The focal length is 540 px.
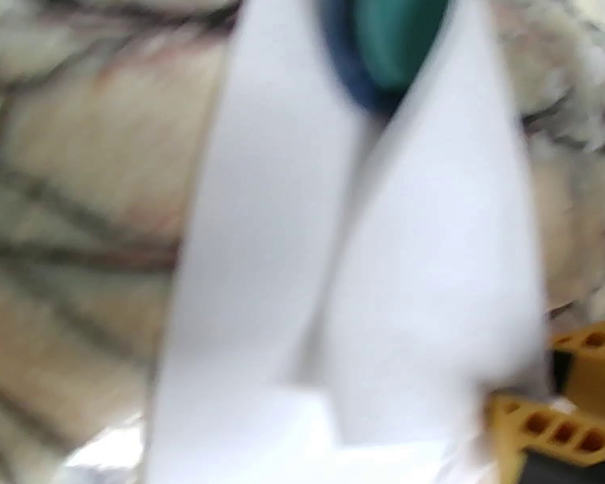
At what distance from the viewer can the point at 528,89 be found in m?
0.186

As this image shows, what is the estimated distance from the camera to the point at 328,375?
0.142 meters

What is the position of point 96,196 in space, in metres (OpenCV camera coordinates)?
(-0.042, -0.010, 0.104)

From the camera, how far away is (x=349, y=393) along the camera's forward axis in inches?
5.70

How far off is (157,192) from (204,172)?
0.012 m

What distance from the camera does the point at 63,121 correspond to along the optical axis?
0.322 ft

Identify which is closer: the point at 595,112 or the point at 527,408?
the point at 527,408

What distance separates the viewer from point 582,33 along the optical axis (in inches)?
8.35

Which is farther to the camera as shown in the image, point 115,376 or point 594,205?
point 594,205

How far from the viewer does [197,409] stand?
0.399ft

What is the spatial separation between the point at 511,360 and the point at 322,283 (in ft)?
0.291

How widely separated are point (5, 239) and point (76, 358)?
1.16 inches

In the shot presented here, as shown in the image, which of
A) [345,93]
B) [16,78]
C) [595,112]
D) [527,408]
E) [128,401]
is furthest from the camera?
[595,112]

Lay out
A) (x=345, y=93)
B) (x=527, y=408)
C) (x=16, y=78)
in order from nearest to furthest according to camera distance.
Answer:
1. (x=16, y=78)
2. (x=345, y=93)
3. (x=527, y=408)

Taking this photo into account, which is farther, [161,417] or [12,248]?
[161,417]

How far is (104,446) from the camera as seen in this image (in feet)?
0.357

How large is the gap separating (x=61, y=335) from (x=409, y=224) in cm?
9.6

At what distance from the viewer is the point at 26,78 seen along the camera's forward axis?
92 mm

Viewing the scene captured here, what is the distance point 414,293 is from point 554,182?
9.5 cm

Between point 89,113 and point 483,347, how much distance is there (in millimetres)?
142

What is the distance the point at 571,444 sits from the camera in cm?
14.3

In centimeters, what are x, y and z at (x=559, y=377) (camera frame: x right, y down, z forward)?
(10.3, 5.2, 19.0)

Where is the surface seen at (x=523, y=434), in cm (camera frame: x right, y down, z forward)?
(7.4, 6.2, 15.7)
